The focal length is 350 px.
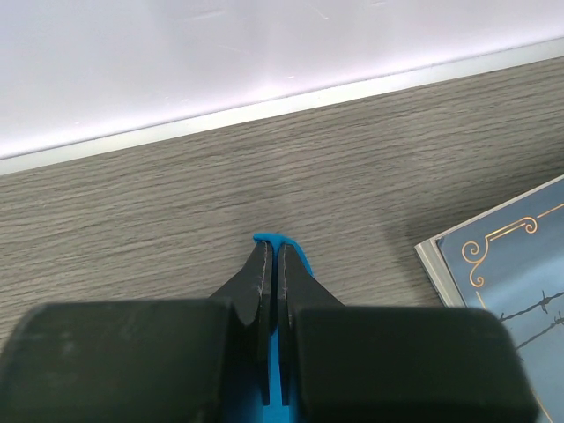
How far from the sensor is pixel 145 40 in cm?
16.6

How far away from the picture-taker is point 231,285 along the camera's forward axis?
0.095 meters

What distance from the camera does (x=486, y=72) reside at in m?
0.189

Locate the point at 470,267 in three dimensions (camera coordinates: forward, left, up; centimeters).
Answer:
(12.8, -7.0, -2.1)

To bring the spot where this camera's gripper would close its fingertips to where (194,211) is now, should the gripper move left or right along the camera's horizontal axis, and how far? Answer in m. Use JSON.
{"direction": "left", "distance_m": 0.046}

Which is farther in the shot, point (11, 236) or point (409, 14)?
point (11, 236)

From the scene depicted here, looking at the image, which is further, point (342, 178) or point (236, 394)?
point (342, 178)

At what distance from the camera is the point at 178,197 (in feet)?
0.623

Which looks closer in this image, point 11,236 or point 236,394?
point 236,394

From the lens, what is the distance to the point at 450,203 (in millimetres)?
177

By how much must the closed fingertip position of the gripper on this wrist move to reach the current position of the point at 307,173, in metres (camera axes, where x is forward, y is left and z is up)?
(0.037, -0.016, 0.038)

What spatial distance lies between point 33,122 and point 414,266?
21.7 cm

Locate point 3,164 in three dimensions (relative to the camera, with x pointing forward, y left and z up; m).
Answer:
(0.203, 0.166, 0.028)

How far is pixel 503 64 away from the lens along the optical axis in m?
0.191

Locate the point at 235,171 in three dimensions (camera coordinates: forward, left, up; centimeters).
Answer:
(19.0, 2.6, 2.2)

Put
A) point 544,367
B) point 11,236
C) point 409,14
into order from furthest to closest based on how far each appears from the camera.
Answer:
point 11,236 > point 409,14 > point 544,367

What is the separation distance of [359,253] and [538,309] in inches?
2.98

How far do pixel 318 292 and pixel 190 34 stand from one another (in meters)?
0.142

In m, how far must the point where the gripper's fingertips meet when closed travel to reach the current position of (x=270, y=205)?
0.041

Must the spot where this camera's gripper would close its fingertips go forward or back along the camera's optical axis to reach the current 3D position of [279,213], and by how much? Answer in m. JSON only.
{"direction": "forward", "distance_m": 0.034}

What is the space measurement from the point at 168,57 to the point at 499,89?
0.177 meters

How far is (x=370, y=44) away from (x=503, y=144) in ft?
0.288

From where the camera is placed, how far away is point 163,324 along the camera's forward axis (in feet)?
0.111

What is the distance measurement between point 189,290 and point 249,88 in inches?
4.46

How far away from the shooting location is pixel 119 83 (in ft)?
0.584

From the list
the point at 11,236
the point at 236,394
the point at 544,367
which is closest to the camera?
the point at 236,394

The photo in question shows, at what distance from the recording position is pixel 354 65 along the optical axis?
0.186 metres
